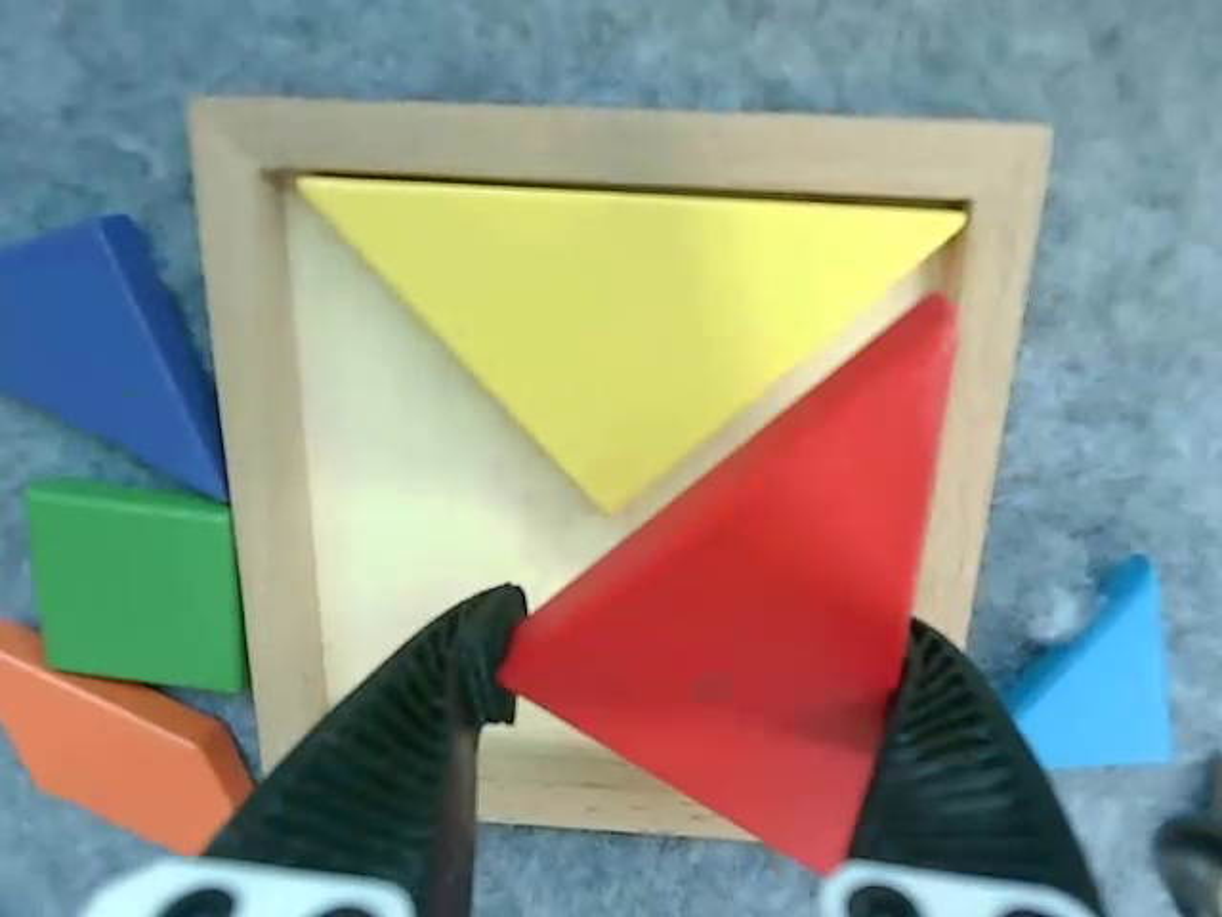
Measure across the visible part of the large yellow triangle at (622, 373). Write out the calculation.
Real size ~ 4.9 cm
Opposite edges: (616, 509), (631, 194)
Size in the image = sqrt((631 - 616)**2 + (509 - 194)**2) = 315 px
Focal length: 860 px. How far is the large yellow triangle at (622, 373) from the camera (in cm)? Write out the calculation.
Depth = focal length * real size / size in the image = 860 * 4.9 / 315 = 13.4 cm
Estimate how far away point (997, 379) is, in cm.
13.0
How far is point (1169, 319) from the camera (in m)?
0.13
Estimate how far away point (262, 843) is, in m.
0.08
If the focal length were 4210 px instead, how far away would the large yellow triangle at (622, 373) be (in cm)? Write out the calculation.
Depth = focal length * real size / size in the image = 4210 * 4.9 / 315 = 65.5 cm
